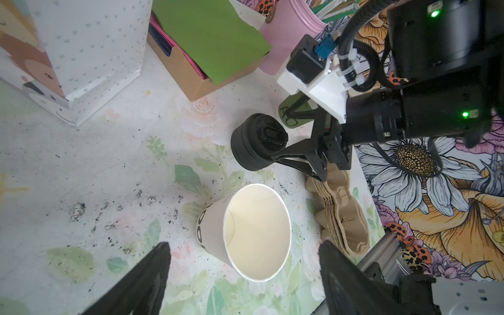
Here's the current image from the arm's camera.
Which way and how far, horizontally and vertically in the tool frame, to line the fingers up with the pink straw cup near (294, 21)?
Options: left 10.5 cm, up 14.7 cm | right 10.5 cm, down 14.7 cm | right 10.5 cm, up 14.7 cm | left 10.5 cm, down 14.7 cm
right 10.5 cm, up 14.7 cm
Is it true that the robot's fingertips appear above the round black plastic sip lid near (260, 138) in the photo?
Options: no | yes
no
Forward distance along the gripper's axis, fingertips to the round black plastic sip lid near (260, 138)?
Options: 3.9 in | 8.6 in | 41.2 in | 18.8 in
8.6 in
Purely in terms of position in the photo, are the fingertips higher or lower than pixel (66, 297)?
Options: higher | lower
higher
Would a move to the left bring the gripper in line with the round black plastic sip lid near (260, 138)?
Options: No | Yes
No
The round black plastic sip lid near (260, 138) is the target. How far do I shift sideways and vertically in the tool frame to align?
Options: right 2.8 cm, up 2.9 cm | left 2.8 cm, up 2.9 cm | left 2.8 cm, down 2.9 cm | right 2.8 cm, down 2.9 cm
right 2.8 cm, down 2.9 cm
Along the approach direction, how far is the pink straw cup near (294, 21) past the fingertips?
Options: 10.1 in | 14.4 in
14.4 in
